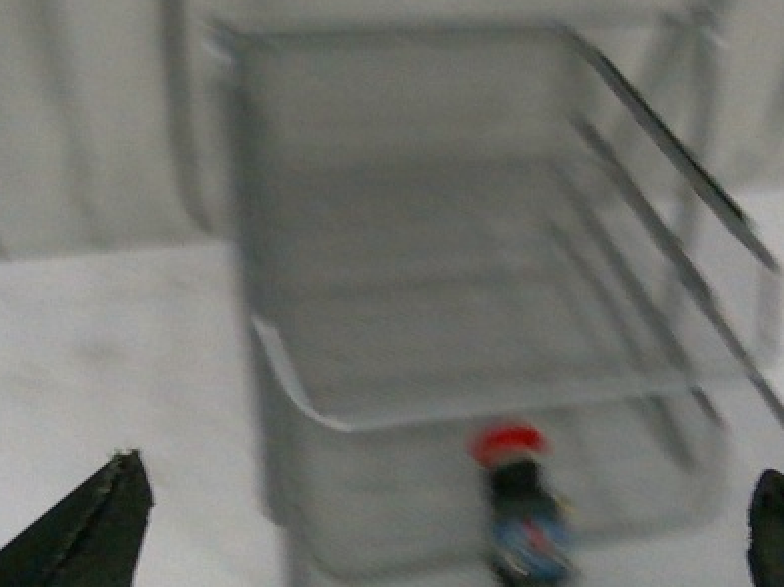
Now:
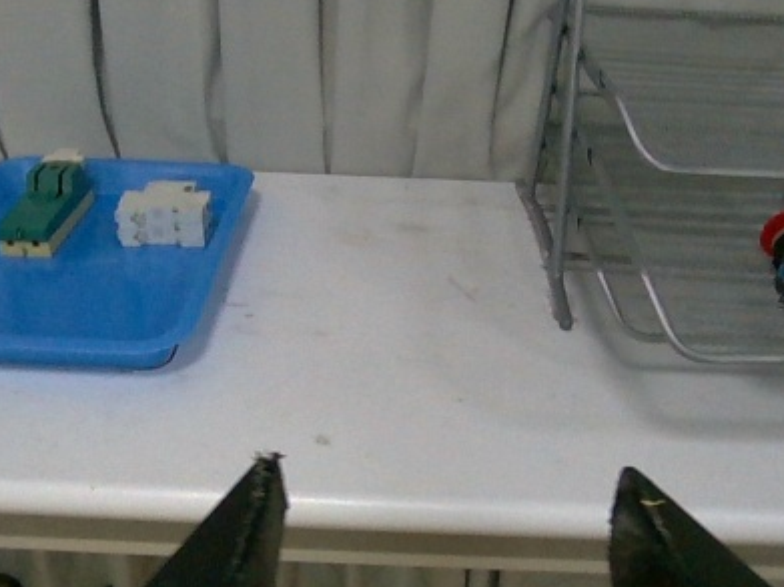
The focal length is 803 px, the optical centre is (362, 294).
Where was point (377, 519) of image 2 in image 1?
out of view
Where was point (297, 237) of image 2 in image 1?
out of view
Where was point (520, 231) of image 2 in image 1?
[234, 335]
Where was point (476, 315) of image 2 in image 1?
[164, 516]
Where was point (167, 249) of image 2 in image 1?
out of view
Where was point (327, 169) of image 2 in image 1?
out of view
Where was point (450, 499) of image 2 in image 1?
out of view
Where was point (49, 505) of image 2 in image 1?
out of view
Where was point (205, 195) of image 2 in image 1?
out of view
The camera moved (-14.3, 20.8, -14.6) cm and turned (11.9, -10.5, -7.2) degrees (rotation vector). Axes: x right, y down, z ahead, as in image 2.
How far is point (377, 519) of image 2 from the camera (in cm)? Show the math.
Match in image 1: out of view, so can't triangulate
Estimated depth: about 44.3 cm
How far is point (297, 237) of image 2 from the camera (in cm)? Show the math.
Match in image 1: out of view, so can't triangulate
Estimated depth: about 71.5 cm
